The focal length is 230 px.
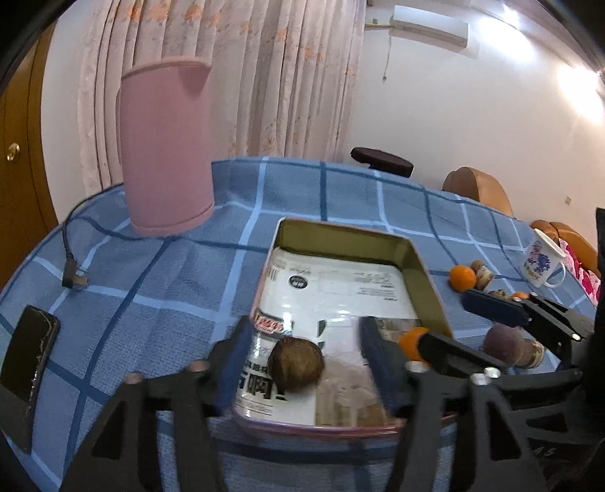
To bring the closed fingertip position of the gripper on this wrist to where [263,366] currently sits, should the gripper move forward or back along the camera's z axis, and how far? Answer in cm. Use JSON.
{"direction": "forward", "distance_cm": 2.3}

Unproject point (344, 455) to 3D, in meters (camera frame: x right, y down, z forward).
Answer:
(0.025, 0.125, 0.109)

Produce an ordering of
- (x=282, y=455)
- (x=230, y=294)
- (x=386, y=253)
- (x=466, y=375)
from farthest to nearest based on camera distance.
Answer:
(x=386, y=253)
(x=230, y=294)
(x=282, y=455)
(x=466, y=375)

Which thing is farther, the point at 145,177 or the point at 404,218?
the point at 404,218

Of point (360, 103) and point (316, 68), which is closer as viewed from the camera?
point (316, 68)

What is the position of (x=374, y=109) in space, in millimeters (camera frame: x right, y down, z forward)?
(766, -1654, 2079)

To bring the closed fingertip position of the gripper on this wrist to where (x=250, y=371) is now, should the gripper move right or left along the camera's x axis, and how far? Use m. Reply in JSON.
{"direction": "left", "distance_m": 0.038}

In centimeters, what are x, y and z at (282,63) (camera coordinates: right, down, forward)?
(-14.0, -123.8, 106.4)

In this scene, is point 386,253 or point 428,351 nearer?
point 428,351

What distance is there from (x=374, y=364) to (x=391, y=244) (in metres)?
0.189

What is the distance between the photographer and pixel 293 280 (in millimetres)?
235

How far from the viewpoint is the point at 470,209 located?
412 millimetres

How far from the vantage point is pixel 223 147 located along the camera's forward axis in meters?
1.058

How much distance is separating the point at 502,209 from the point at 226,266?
1547 mm

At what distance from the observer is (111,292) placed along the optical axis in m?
0.177

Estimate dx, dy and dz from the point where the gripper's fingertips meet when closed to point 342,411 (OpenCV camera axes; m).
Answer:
(0.026, 0.069, 0.005)

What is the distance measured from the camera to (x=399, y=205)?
15.37 inches

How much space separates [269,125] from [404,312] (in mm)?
1337

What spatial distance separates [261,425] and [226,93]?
49.66 inches

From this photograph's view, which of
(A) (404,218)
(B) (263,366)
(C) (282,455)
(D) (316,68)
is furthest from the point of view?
(D) (316,68)

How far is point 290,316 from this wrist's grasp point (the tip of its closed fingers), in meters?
0.069

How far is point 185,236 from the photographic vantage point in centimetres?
27.1

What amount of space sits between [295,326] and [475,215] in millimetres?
471

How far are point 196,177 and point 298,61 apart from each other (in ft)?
4.909

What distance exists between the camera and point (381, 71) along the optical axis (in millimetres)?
1792

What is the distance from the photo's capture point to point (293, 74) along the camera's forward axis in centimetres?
115.2

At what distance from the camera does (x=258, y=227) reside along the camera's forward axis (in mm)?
307
